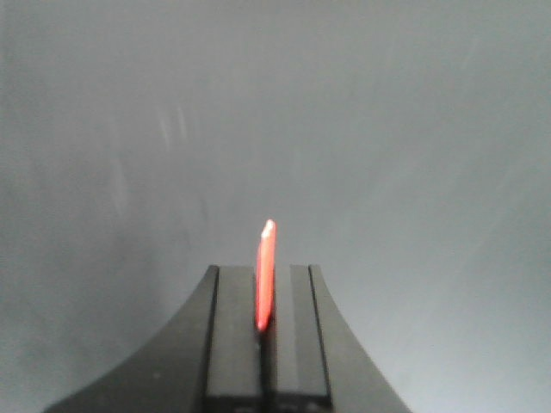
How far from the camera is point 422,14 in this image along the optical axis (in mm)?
339

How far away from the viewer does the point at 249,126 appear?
27.7cm

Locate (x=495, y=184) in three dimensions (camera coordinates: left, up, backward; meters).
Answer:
(-0.148, 0.001, -0.275)

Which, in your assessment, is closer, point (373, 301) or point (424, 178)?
point (373, 301)

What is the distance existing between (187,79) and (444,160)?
0.587 feet

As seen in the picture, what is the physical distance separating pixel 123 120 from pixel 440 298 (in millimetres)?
216

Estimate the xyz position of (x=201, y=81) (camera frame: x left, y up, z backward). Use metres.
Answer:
(0.043, 0.071, -0.288)

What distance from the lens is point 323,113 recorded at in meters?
0.287

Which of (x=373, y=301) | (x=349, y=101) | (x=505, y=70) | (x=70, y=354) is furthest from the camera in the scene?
(x=505, y=70)

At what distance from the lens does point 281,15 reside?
323 millimetres

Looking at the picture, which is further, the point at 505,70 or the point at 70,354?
the point at 505,70

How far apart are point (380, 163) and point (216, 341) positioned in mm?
214

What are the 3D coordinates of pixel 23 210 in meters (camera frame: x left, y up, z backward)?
(0.134, -0.013, -0.237)

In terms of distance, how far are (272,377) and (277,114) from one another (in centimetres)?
22.5

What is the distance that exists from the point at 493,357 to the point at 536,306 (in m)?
0.042

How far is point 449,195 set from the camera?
0.268m

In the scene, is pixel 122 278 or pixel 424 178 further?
pixel 424 178

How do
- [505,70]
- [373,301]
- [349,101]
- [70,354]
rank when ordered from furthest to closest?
[505,70]
[349,101]
[373,301]
[70,354]

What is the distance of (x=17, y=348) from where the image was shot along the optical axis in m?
0.208

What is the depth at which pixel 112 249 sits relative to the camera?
23.3 cm

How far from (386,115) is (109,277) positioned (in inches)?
7.97

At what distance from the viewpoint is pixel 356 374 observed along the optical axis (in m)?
0.074

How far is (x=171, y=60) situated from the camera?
29.3 cm
